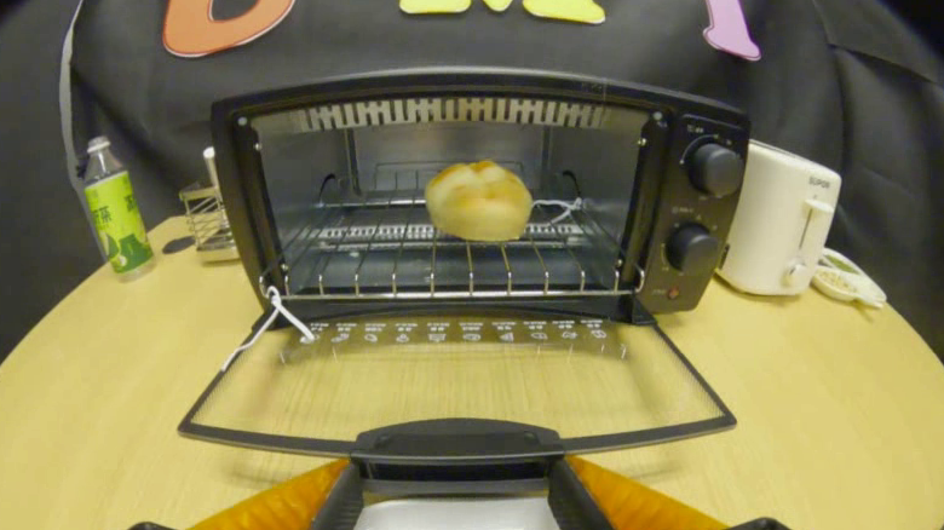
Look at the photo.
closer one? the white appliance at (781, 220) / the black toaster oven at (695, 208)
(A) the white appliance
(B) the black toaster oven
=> B
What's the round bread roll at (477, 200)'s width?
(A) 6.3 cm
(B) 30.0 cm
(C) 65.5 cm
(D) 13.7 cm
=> A
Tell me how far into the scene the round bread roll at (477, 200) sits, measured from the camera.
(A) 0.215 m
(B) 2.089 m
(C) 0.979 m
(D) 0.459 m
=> A
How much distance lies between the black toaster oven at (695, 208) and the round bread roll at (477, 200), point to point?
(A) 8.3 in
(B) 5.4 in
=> B
